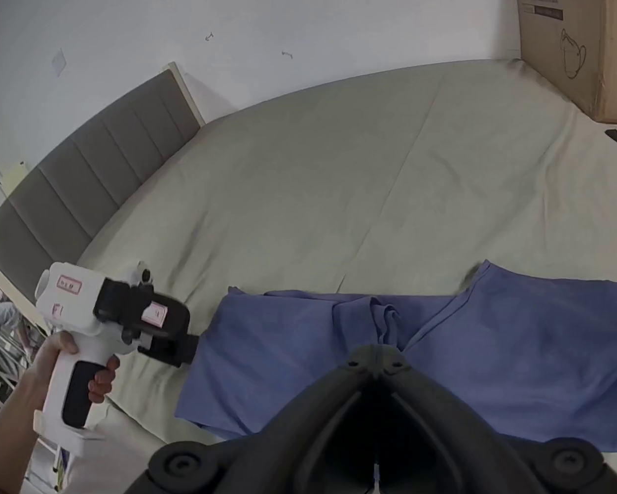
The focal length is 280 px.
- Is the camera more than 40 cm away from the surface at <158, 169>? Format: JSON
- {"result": true}
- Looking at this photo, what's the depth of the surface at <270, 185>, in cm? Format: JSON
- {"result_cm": 53.2}
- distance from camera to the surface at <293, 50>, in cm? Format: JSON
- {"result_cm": 96.8}
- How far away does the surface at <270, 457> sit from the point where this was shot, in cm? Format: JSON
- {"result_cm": 5.1}
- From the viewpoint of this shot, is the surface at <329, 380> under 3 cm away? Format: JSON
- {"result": false}
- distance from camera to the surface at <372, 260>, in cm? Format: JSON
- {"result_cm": 31.6}
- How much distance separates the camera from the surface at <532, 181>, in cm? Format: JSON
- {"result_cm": 28.9}
